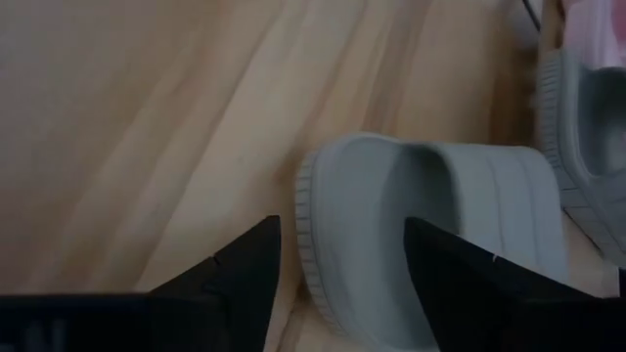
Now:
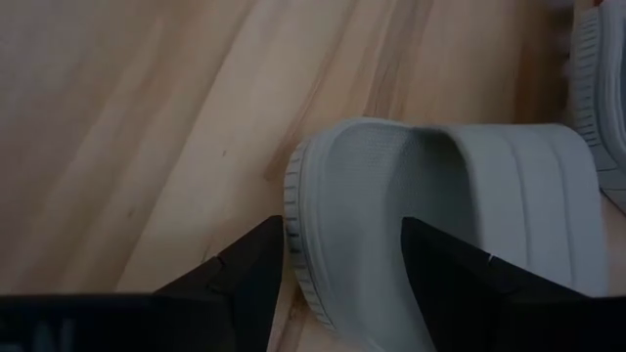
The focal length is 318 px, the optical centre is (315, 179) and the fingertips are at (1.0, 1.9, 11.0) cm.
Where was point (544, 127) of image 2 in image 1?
[516, 149]
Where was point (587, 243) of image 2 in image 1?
[551, 250]
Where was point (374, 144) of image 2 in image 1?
[373, 155]
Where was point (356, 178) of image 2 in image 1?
[358, 184]
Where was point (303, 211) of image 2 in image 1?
[314, 211]
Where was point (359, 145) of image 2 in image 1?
[361, 155]
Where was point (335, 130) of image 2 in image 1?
[342, 142]
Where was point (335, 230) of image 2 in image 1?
[339, 228]
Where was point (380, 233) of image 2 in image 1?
[376, 235]
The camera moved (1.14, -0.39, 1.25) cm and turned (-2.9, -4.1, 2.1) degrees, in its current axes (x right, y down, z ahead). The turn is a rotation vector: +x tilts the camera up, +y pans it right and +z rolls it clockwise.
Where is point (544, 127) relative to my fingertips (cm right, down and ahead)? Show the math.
Match in image 1: (516, 149)
Lens distortion: small
Corrected for the turn = (516, 149) rotated by (2.9, 4.1, -2.1) degrees = (549, 123)
Shift in x = 549 - 544 = 5 px, too small to triangulate
Depth by eye ~ 14.0 cm
Right of the camera = (x - centre x) * depth / focal length = (544 - 315) * 14.0 / 318 = 10.1 cm
Down from the camera = (y - centre y) * depth / focal length = (127 - 179) * 14.0 / 318 = -2.3 cm
From the fingertips = (right, down, depth) - fingertips = (10.1, -2.3, 14.0) - (1.0, 1.9, 11.0) = (9.1, -4.2, 3.0) cm
Between the fingers? no
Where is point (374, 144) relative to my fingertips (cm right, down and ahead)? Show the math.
Match in image 1: (373, 155)
Lens distortion: small
Corrected for the turn = (373, 155) rotated by (2.9, 4.1, -2.1) degrees = (396, 136)
Shift in x = 396 - 374 = 22 px
Pixels from centre = 396 - 315 = 81 px
Depth = (focal length * move right - pixels from centre * move ahead) / shift = (318 * 1.14 - 81 * 1.25) / 22 = (362.52 - 101.25) / 22 = 261.27 / 22 = 11.9 cm
Right of the camera = (x - centre x) * depth / focal length = (374 - 315) * 11.9 / 318 = 2.2 cm
Down from the camera = (y - centre y) * depth / focal length = (144 - 179) * 11.9 / 318 = -1.3 cm
From the fingertips = (right, down, depth) - fingertips = (2.2, -1.3, 11.9) - (1.0, 1.9, 11.0) = (1.2, -3.2, 0.9) cm
Between the fingers? no
